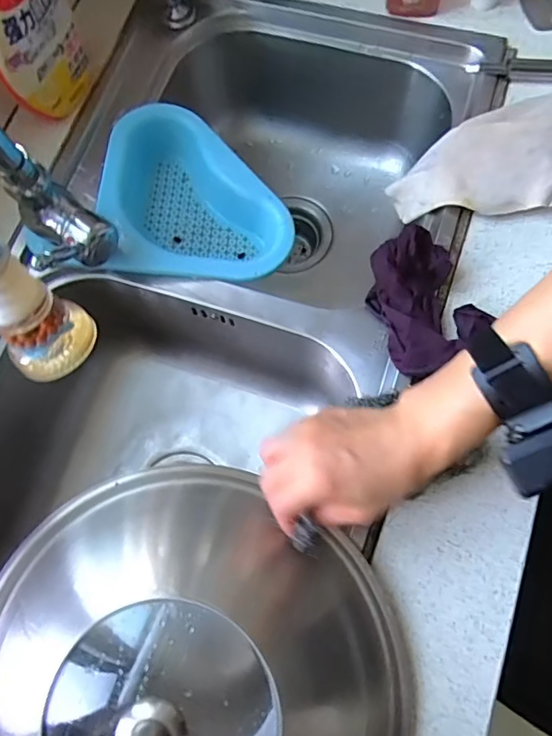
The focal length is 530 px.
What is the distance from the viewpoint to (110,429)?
0.656 metres

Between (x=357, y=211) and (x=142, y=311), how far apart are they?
1.017 ft

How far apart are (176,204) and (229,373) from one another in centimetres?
20.1

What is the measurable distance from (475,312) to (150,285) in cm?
30.1

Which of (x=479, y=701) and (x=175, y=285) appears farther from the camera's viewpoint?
(x=175, y=285)

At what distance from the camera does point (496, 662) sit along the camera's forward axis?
395 millimetres

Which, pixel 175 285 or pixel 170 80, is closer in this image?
pixel 175 285

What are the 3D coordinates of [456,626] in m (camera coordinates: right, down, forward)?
(0.138, 0.197, 0.404)

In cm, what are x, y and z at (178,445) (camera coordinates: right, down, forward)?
(-12.2, 9.7, 66.3)

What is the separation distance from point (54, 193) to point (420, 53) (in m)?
0.406

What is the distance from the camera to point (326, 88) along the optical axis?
62.3cm

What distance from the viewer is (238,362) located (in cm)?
63.0

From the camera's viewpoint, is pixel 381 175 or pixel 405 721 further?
pixel 381 175

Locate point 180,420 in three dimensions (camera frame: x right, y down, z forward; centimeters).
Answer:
(-11.9, 6.5, 66.3)

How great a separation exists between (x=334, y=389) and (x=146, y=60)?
0.482m

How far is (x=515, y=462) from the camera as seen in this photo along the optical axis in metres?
0.314

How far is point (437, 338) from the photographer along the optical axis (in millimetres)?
438

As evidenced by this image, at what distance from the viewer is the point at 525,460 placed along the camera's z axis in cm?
31.3

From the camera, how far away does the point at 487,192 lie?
0.484m

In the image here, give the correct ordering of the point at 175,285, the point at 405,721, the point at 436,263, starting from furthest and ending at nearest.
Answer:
the point at 175,285, the point at 436,263, the point at 405,721

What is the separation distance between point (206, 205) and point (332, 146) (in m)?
0.225

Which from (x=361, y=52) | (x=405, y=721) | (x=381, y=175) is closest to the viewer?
(x=405, y=721)

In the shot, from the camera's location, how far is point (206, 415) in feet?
2.167
